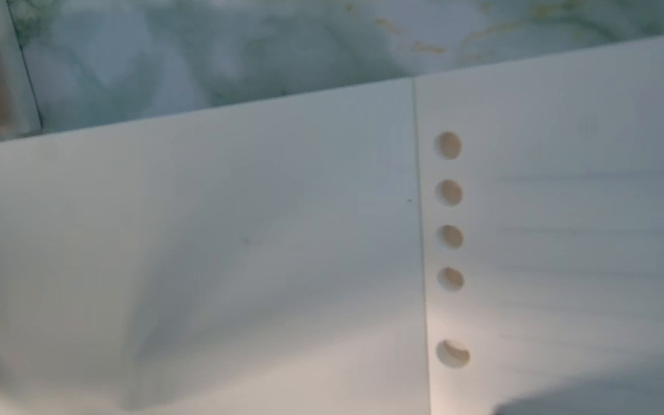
[request] What is the distance between the camera and the point at (x=513, y=60), in metres? Tell me briefly.
[reply] Measured from the camera, the point at (x=513, y=60) is 0.082 m away.
[request] The point at (x=37, y=80) closer than the point at (x=455, y=147)? Reply YES or NO.
[reply] NO
[request] Calculate the distance from the point at (x=15, y=83) to the point at (x=603, y=370). I need it in metres. Tell me briefly.
[reply] Going straight from the point at (x=15, y=83) to the point at (x=603, y=370) covers 0.198 m.
[request] Estimate depth: the point at (x=575, y=335). I need it in metres. Tell me briefly.
[reply] The point at (x=575, y=335) sits 0.091 m from the camera.
[request] What's the camera's distance to the point at (x=15, y=83), in metres? Tell me briefly.
[reply] The camera is separated from the point at (x=15, y=83) by 0.132 m.
[request] Does the point at (x=454, y=155) sit beyond the 0.06 m mark from the camera? Reply YES or NO.
[reply] YES
[request] Give the depth of the point at (x=603, y=370) relative to the camera. I need it in metres. Tell me briefly.
[reply] Relative to the camera, the point at (x=603, y=370) sits at a depth of 0.091 m.
[request] Taking depth into account, what's the distance between the point at (x=37, y=80) and the point at (x=513, y=60), in metres? Tell me briefly.
[reply] The real-world distance between the point at (x=37, y=80) and the point at (x=513, y=60) is approximately 0.153 m.
